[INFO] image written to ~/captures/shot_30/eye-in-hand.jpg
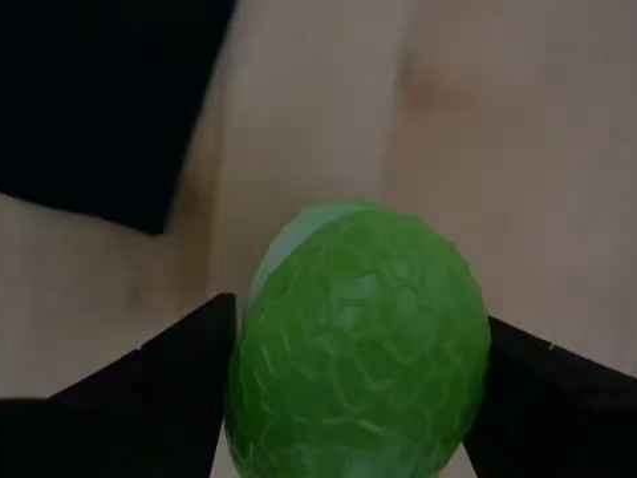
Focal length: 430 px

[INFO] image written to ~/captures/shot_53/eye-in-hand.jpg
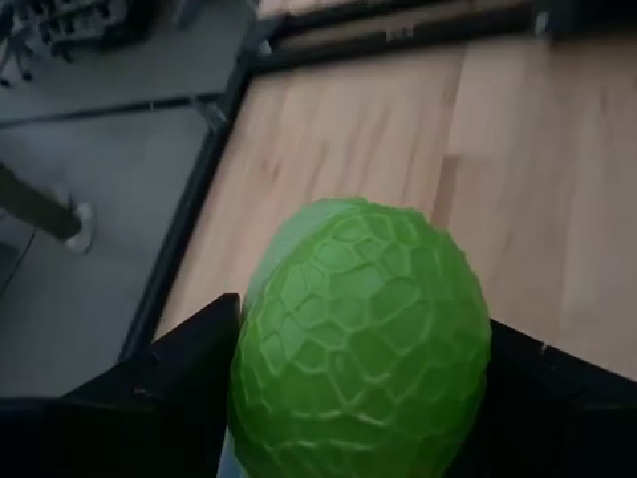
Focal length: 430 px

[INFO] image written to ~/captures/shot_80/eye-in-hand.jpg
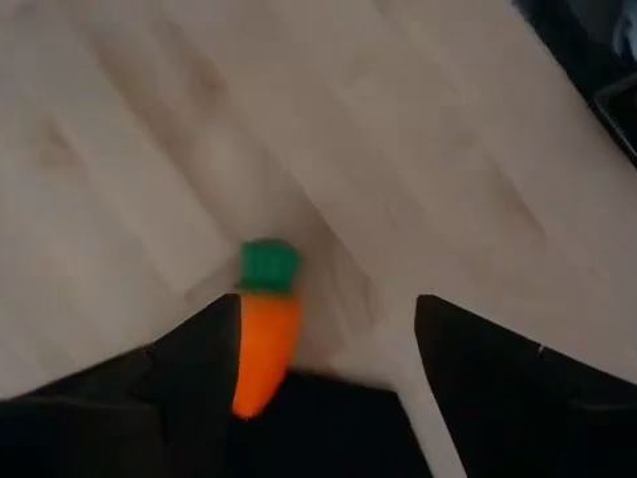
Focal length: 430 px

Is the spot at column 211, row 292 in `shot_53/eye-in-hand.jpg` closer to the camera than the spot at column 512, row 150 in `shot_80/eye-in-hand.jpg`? no
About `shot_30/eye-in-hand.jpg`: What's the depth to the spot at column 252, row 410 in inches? 3 in
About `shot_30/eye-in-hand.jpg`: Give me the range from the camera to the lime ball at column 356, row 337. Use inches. 3 in
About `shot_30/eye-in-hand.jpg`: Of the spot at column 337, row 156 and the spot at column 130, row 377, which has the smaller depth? the spot at column 130, row 377
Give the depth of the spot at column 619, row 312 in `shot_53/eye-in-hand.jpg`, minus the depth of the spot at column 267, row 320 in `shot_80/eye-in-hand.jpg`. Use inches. 2 in
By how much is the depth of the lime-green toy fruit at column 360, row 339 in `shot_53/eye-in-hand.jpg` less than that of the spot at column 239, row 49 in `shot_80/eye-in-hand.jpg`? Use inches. 6 in
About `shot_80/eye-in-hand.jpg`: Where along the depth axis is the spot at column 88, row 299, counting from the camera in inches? 10 in
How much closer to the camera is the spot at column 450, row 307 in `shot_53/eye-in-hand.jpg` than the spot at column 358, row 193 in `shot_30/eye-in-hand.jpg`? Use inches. 2 in
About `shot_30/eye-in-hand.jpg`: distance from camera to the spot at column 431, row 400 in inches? 3 in
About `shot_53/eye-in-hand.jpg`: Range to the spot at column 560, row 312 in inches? 11 in
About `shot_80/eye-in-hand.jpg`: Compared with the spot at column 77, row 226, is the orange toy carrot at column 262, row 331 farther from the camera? no
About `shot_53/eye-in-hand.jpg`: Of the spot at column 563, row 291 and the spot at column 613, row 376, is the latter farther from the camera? no
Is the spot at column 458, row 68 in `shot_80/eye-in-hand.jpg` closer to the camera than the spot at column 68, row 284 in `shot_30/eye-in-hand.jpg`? no
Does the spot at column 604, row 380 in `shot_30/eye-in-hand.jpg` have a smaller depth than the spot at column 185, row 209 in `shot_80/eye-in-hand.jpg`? yes
